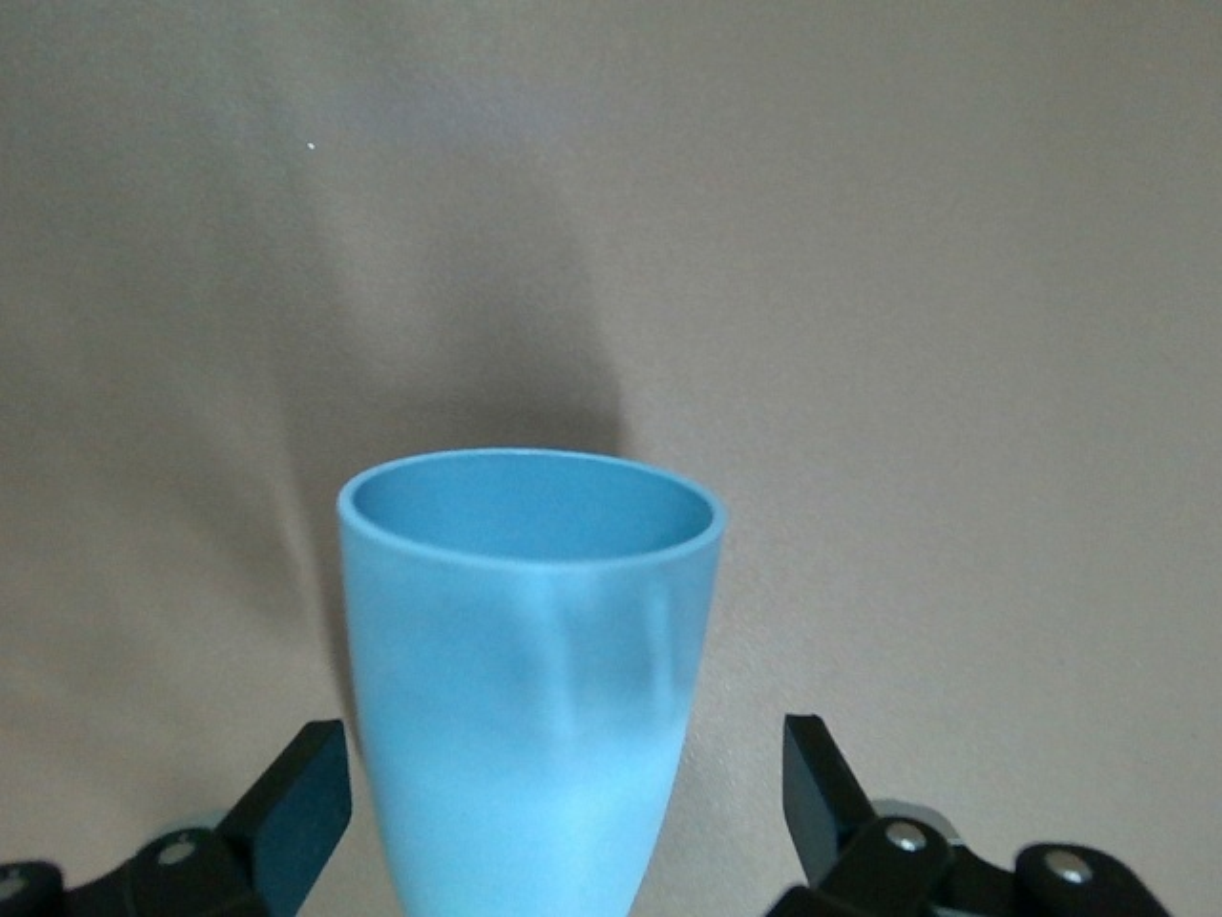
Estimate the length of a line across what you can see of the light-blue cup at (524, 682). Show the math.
True span ~ 7.0 cm
Edge pixels: (356, 682), (694, 682)
Apparent span = 694 - 356 = 338 px
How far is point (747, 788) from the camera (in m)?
0.21
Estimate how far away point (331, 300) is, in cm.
16.9
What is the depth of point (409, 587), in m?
0.13
